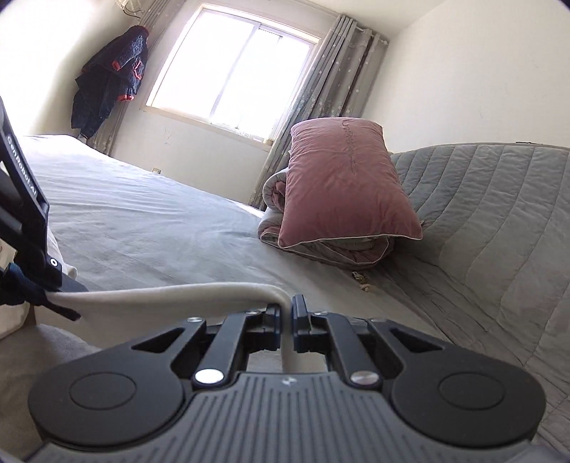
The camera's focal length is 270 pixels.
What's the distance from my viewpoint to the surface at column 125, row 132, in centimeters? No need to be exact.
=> About 213 cm
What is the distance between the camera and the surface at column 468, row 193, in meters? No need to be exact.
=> About 0.73 m
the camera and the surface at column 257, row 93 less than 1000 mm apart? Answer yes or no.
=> No
